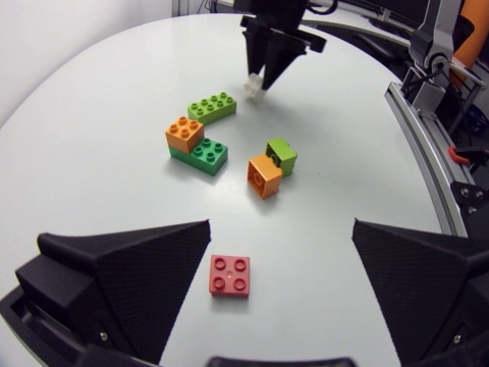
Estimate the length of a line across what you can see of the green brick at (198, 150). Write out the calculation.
Actual span ≈ 3.5 cm
Opposite edges: (192, 165), (205, 137)
Span in the image = √((205 - 192)² + (165 - 137)²) = 31 px
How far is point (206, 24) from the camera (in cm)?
62.2
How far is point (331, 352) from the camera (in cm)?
14.3
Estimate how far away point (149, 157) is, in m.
0.246
